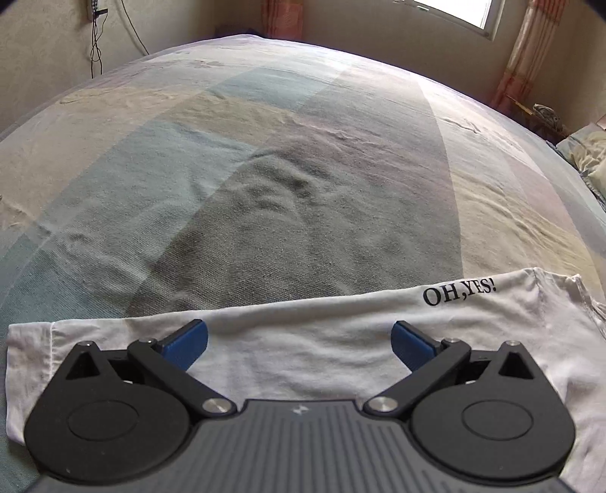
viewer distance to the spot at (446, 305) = 19.7 centimetres.
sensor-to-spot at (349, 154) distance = 32.3 centimetres.
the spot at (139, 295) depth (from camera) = 17.0 centimetres.
